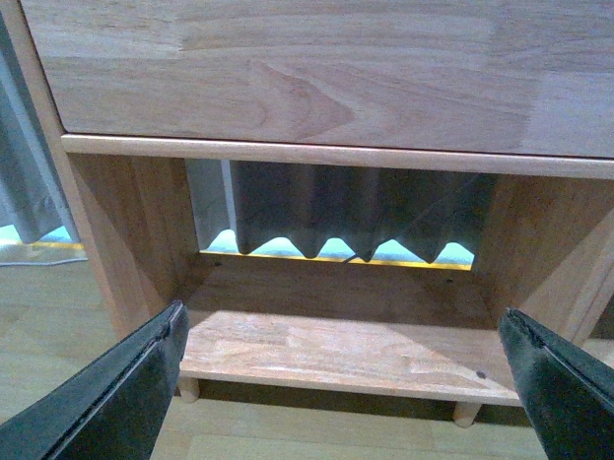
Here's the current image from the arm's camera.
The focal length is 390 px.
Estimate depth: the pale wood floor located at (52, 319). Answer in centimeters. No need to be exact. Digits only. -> 83
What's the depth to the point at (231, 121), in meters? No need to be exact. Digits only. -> 0.35
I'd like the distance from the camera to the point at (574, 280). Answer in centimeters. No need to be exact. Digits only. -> 43
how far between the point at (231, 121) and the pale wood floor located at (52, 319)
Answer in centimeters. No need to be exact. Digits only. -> 73
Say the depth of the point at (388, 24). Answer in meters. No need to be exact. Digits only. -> 0.30
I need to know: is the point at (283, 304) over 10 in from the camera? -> yes
